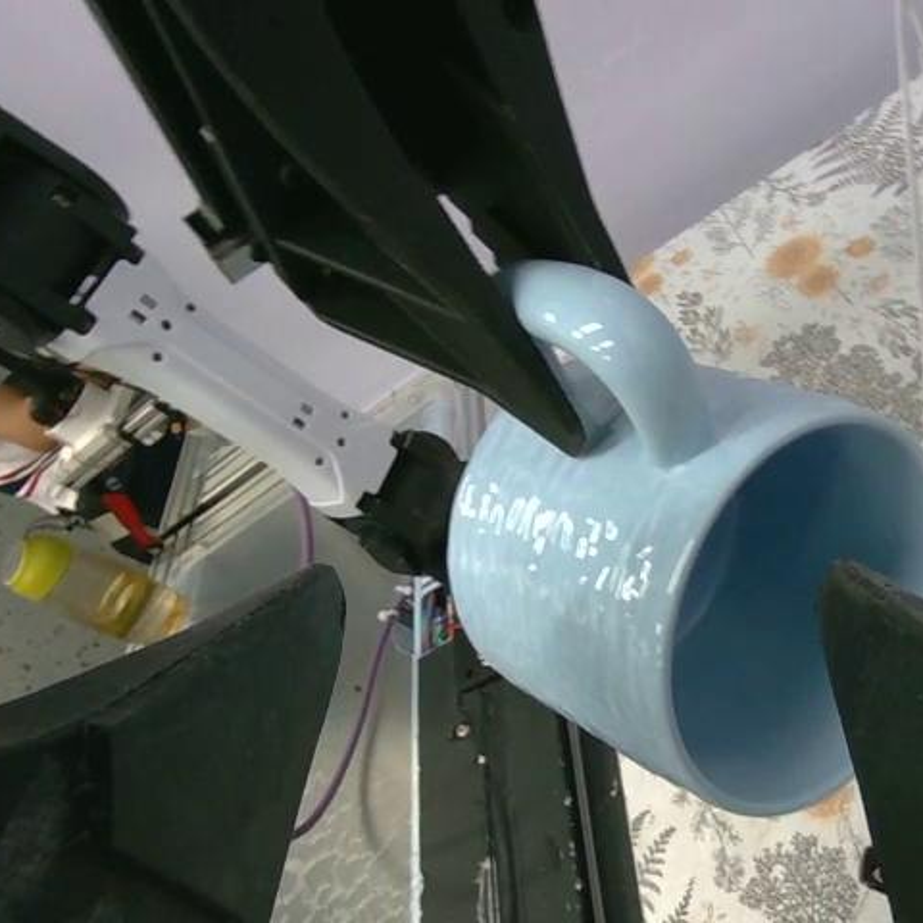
- forward gap from fingertips along the approach axis to the light blue mug: 0.9 centimetres
- left or right from the gripper to the light blue mug: right
